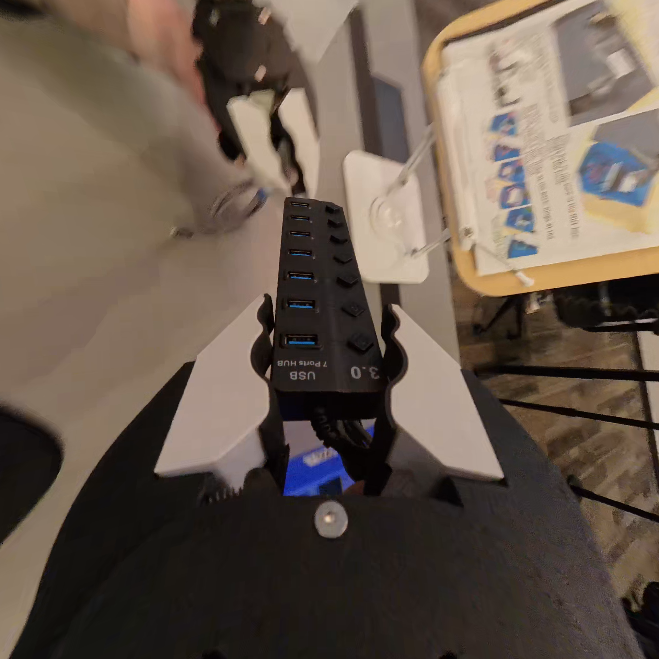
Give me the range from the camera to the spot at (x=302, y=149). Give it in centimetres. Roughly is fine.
25 cm
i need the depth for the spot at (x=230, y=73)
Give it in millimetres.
213 mm
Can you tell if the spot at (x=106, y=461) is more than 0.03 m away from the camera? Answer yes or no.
yes
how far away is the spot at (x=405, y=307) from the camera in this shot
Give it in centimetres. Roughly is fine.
50 cm
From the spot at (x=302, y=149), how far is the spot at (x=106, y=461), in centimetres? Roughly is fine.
27 cm
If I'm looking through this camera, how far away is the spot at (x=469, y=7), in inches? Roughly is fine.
87 in
